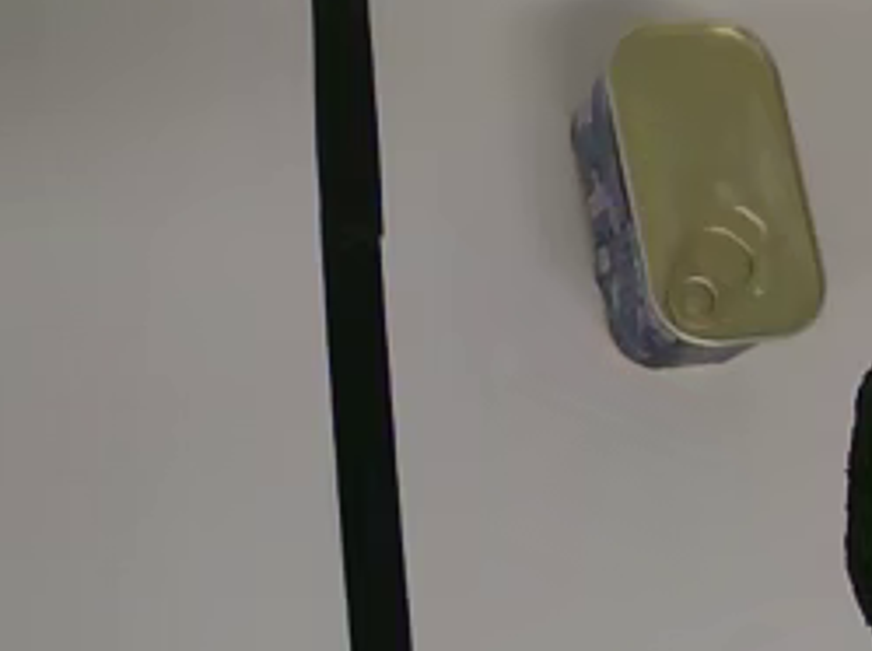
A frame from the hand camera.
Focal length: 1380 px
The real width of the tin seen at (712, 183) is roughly 6.6 cm.
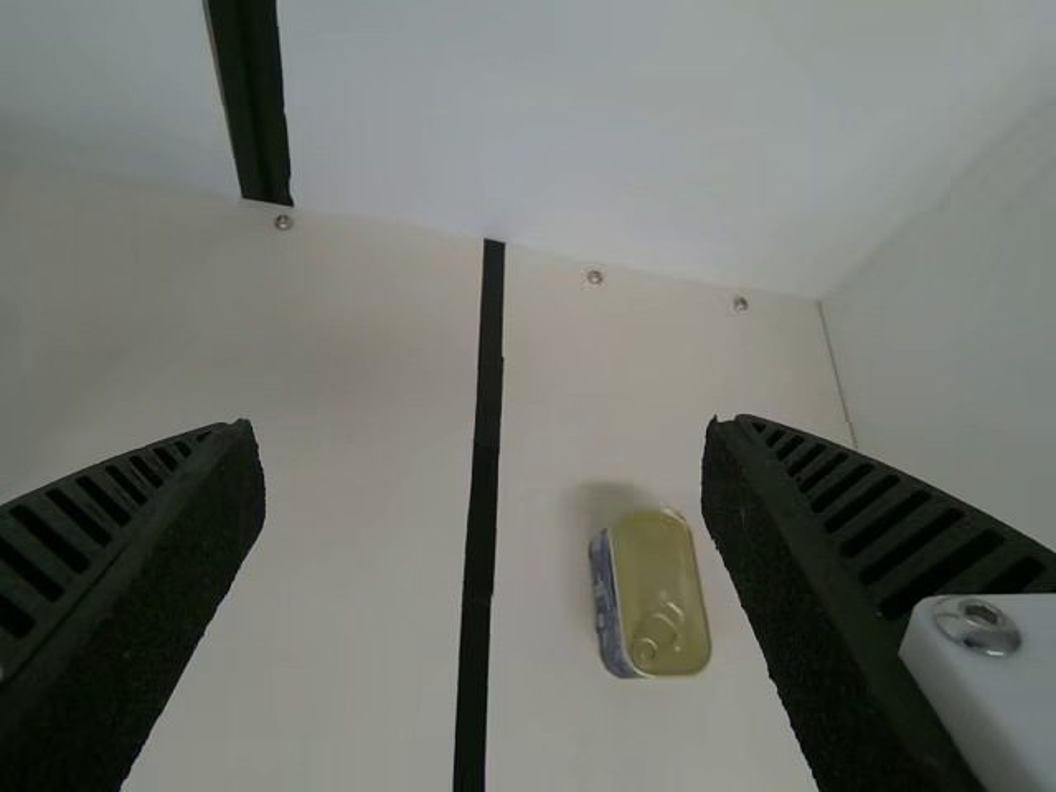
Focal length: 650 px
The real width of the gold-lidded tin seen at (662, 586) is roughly 6.7 cm.
